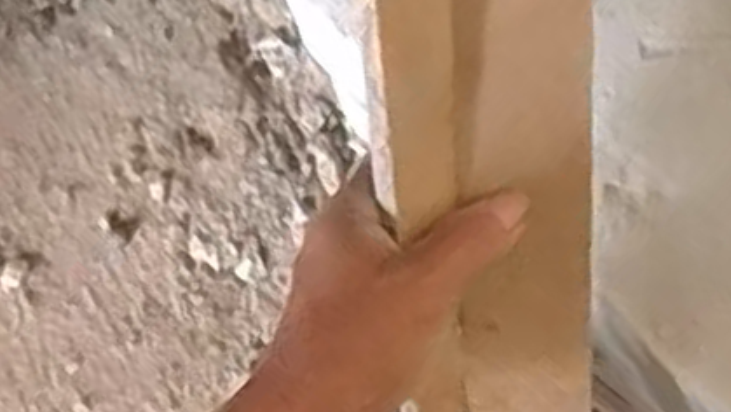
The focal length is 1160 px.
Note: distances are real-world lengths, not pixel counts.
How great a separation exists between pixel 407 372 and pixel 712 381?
0.170 meters

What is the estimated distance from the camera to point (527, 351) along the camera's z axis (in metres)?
0.454

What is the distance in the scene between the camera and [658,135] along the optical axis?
0.530m

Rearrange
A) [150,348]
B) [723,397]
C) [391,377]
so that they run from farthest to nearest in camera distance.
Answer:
[150,348] > [723,397] > [391,377]

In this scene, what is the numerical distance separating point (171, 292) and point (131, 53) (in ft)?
0.548

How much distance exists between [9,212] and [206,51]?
16.7cm

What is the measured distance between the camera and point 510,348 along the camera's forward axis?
0.453 metres

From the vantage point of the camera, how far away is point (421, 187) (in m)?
0.411

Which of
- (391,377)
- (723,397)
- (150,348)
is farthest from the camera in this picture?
(150,348)

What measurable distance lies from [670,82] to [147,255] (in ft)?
1.256

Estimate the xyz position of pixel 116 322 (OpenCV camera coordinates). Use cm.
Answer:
(-15.7, 7.4, 76.9)

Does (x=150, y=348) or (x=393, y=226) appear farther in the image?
(x=150, y=348)

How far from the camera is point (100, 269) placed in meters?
0.780

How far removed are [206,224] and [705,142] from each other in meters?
0.365

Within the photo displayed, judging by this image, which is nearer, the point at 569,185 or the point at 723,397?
the point at 569,185

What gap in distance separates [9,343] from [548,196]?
18.44 inches

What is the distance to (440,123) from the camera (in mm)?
408

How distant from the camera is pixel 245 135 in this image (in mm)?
787

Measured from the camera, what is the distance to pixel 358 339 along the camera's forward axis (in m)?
0.387

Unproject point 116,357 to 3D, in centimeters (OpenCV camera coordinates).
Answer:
(-15.6, 9.6, 76.3)

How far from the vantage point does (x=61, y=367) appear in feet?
2.503

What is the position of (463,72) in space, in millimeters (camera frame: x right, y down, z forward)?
(34, -47, 408)

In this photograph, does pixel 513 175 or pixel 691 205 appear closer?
pixel 513 175
